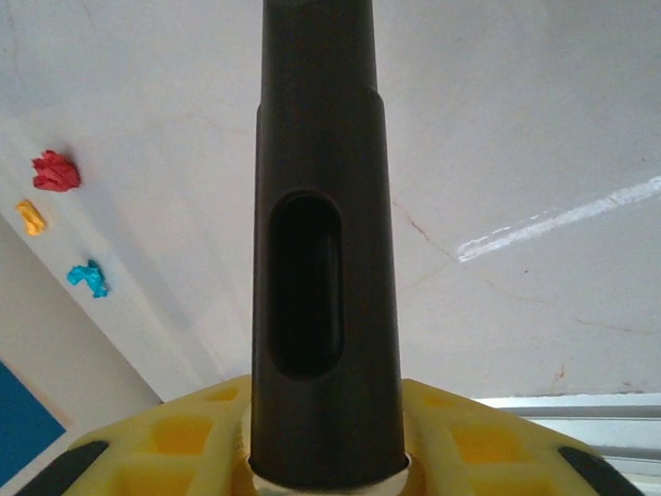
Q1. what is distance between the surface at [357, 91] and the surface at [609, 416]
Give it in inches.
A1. Somewhere around 9.2in.

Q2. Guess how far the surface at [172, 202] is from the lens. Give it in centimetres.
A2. The camera is 34.3cm from the surface at [172, 202].

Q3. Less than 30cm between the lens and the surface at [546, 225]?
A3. yes

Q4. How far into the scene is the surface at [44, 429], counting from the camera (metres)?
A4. Looks like 0.666m.

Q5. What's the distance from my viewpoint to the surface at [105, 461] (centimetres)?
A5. Close to 6.2cm.

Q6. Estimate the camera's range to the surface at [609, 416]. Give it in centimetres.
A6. Maybe 21.6cm.

